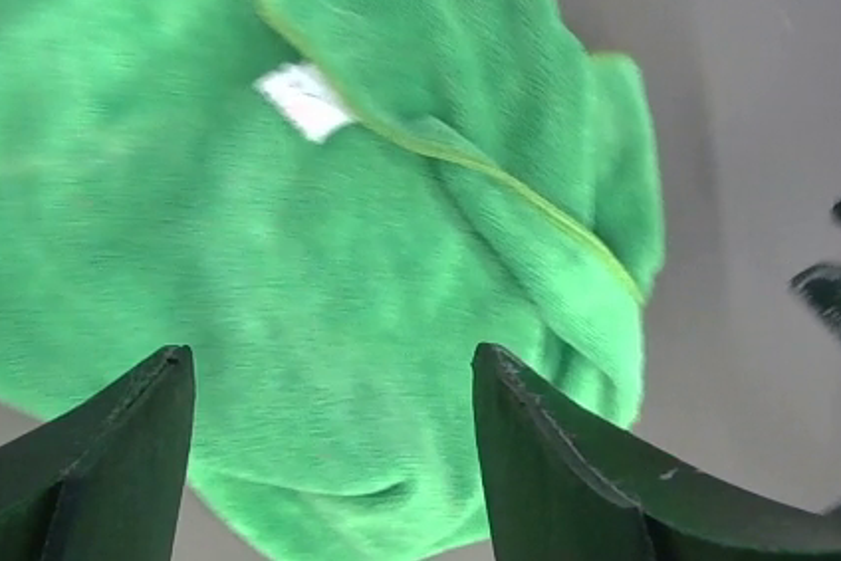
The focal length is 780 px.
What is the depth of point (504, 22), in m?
0.25
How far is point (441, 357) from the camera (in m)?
0.25
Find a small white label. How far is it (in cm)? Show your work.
Pixel: (304, 96)
Edge pixels: (277, 69), (336, 128)
Size in the image = √((336 - 277)² + (128 - 69)²) = 83 px
Physical size ≈ 2.6 cm
Depth = focal length × physical size / size in the image = 780 × 2.6 / 83 = 24.4 cm
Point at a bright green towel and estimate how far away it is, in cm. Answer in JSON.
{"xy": [131, 205], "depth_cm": 23.2}
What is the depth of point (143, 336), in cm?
23.4
